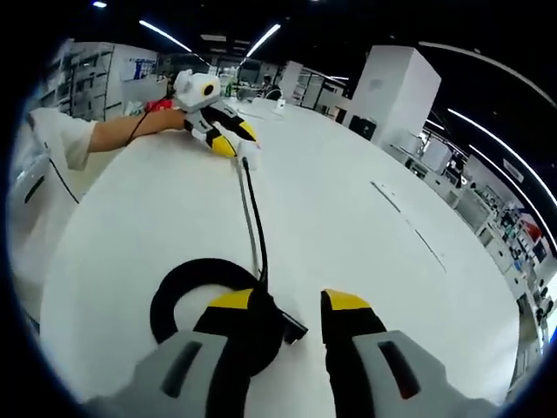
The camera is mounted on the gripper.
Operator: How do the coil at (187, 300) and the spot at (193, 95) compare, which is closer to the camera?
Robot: Between the coil at (187, 300) and the spot at (193, 95), the one that comes first in depth is the coil at (187, 300).
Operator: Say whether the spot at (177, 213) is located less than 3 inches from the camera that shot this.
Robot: No.
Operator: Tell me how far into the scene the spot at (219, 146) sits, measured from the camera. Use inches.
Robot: In this image, the depth of the spot at (219, 146) is roughly 11.2 inches.
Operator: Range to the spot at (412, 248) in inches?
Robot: The spot at (412, 248) appears at a camera distance of 10.1 inches.
